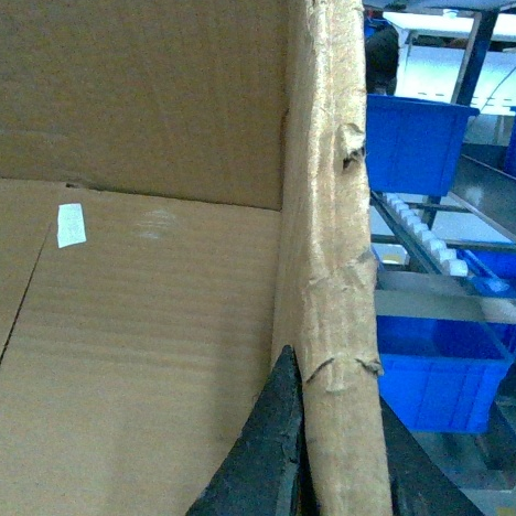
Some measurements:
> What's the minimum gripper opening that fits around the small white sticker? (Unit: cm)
1.8 cm.
